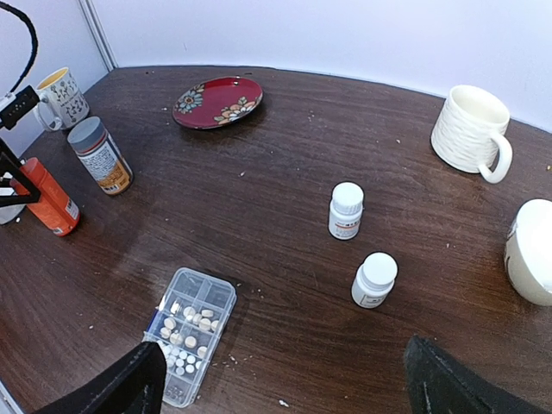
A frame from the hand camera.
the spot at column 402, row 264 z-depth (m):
0.281
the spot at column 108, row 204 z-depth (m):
0.371
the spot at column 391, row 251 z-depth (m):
0.292
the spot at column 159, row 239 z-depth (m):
0.328
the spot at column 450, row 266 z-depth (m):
0.271
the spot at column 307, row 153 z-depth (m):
0.390
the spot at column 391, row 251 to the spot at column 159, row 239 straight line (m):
0.264
